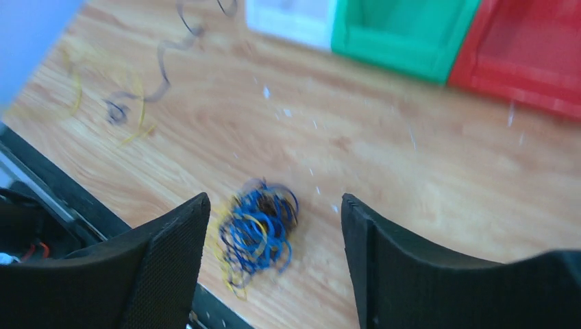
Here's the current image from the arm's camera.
### How far left or right should I steer the arm to line up with the white plastic bin near (297, 20)? Tell me briefly.
1.6 cm right, roughly.

### How far must the end effector move forward until its tips are level with the white plastic bin near (297, 20)? Answer in a sentence.
I'd say 25.0 cm.

